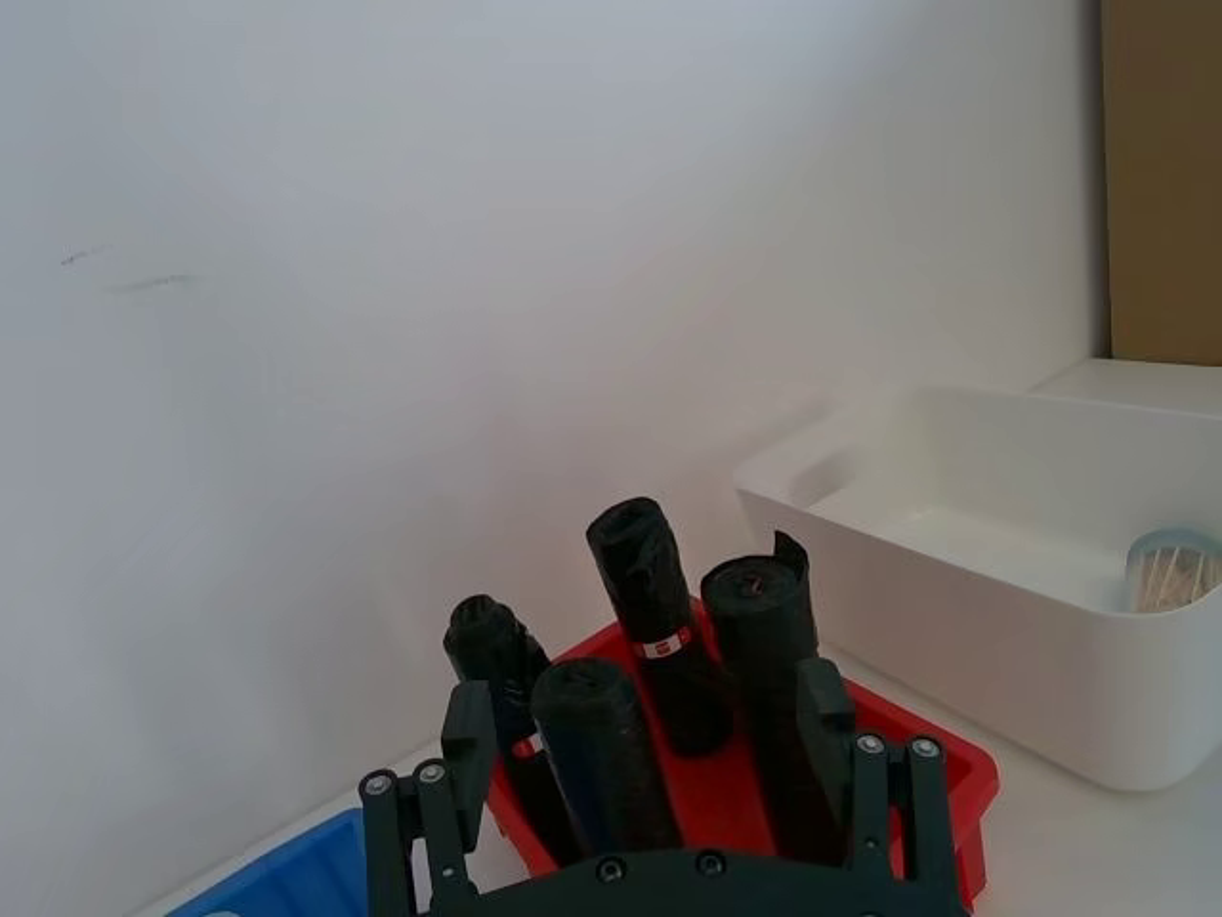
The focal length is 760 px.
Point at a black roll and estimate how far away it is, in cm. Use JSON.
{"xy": [631, 539], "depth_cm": 39.1}
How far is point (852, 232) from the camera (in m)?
0.648
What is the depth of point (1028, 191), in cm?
74.8
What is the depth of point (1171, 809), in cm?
34.1
